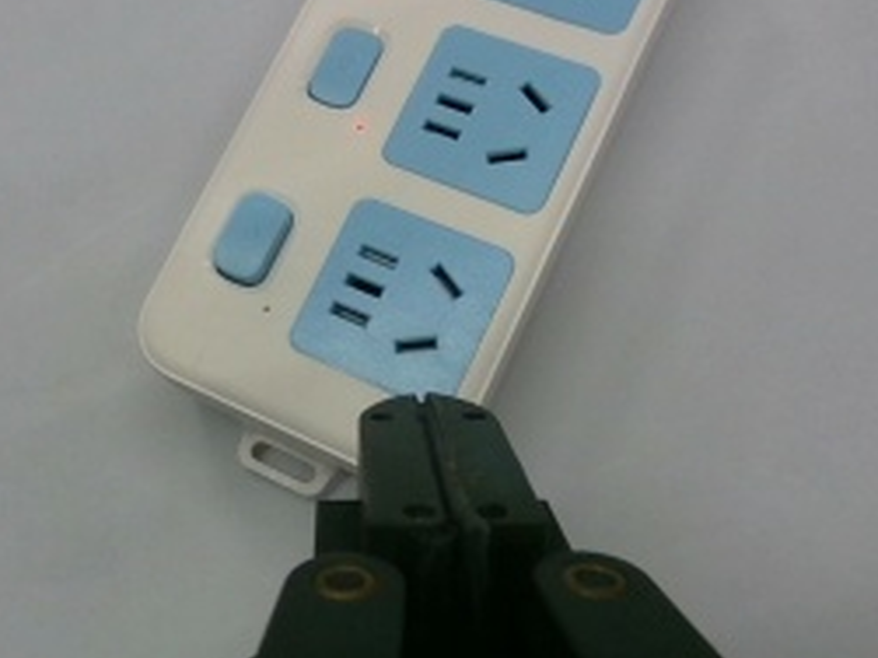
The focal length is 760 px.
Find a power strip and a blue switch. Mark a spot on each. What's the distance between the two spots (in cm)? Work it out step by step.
Power strip: at (351, 274), depth ≈ 14.8 cm
Blue switch: at (351, 54), depth ≈ 15.8 cm
Offset across the image ≈ 4.8 cm
Depth offset = 15.8 - 14.8 = 1.0 cm
Straight-line distance = sqrt(offset across the image^2 + depth offset^2) = sqrt(4.8^2 + 1.0^2) = 4.9 cm
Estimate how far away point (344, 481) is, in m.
0.169
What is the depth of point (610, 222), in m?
0.174
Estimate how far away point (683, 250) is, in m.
0.170
